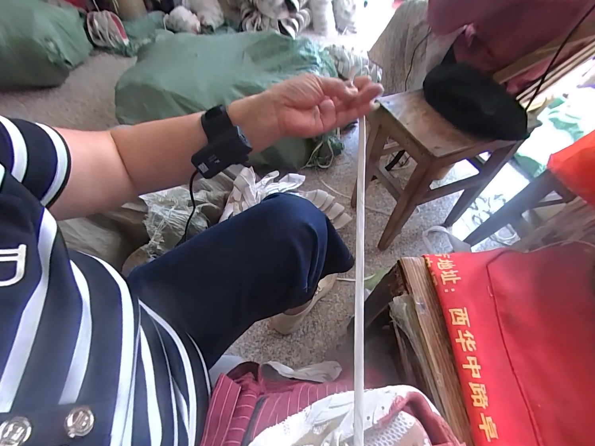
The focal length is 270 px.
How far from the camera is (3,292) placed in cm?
16.9

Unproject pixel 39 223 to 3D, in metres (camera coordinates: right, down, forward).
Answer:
(-0.187, 0.000, 0.196)

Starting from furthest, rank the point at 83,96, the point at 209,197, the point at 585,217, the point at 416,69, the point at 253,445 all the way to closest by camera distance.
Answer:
the point at 83,96, the point at 416,69, the point at 209,197, the point at 585,217, the point at 253,445

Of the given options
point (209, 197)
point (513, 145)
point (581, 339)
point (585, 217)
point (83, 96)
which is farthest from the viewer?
point (83, 96)

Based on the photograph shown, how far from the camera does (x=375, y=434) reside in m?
0.259

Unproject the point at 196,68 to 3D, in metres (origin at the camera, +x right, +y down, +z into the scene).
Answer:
(-0.402, -0.618, 1.080)

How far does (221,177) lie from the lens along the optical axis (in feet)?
3.038

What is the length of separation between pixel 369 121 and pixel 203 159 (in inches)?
21.30

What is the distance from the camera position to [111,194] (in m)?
0.322

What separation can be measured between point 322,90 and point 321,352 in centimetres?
65.8

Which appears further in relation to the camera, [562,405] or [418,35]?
[418,35]

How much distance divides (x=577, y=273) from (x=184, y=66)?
51.76 inches

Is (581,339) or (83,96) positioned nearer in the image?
(581,339)

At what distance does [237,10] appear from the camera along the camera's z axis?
187.4 centimetres

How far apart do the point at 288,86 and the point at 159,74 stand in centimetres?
107.7

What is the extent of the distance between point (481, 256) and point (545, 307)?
86mm

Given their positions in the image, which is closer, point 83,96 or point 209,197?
point 209,197

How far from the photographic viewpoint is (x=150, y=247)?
66.8cm

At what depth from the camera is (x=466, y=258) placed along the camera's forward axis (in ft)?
1.240

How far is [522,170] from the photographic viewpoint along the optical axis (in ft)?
3.735

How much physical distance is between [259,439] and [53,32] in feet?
5.838

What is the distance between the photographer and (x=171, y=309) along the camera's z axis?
0.429 metres

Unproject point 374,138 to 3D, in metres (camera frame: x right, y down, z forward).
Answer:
(0.217, -0.238, 0.761)
